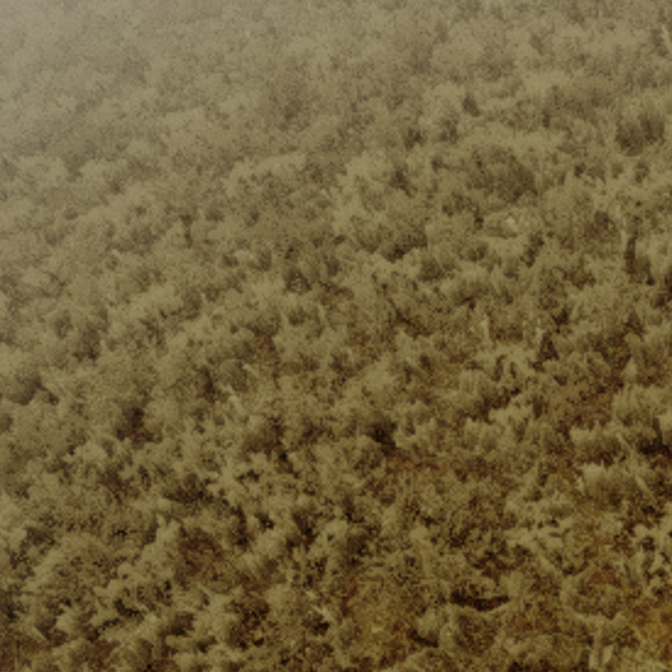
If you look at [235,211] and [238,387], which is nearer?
[238,387]

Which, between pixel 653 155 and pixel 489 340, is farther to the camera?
pixel 653 155

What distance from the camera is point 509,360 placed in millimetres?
5947

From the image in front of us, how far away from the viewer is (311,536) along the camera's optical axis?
604 cm

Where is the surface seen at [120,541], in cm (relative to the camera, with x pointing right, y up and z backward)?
(-160, -154, -619)

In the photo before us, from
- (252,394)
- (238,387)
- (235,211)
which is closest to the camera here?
(252,394)

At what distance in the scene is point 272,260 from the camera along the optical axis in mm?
8022

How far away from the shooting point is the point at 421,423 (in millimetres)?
6204

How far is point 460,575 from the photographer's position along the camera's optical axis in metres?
5.01

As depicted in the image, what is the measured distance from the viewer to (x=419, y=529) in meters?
4.89

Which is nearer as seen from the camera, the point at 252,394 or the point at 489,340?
the point at 489,340

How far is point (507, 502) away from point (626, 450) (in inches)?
36.9

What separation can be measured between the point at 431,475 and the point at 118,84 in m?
9.49

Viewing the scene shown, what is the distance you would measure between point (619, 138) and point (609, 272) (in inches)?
93.4

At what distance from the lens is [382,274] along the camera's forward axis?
7016 millimetres

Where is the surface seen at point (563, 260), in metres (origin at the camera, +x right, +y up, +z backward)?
(1.89, 0.64, -6.30)

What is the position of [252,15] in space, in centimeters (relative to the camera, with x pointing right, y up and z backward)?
(-139, 554, -1331)

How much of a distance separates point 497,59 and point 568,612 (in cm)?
670

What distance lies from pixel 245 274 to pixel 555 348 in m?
3.70

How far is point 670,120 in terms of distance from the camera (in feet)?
23.7

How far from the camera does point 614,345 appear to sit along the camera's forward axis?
615 cm

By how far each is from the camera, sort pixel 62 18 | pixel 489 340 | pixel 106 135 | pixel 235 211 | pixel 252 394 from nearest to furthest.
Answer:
pixel 489 340 → pixel 252 394 → pixel 235 211 → pixel 106 135 → pixel 62 18

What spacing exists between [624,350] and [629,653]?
99.9 inches
